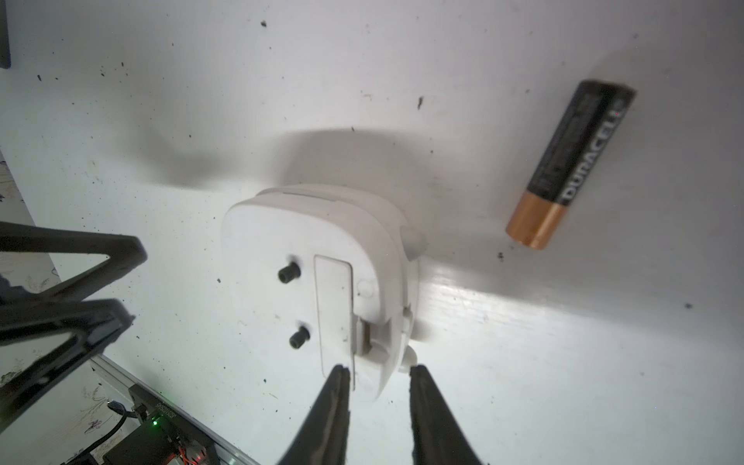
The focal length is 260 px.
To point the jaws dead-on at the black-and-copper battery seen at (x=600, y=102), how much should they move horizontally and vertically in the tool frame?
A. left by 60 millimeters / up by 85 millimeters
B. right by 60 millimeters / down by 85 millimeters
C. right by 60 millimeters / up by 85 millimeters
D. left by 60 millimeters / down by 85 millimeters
C

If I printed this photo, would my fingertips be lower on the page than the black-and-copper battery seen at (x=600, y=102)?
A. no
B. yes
B

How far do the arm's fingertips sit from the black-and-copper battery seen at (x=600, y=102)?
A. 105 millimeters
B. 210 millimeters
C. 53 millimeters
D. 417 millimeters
A

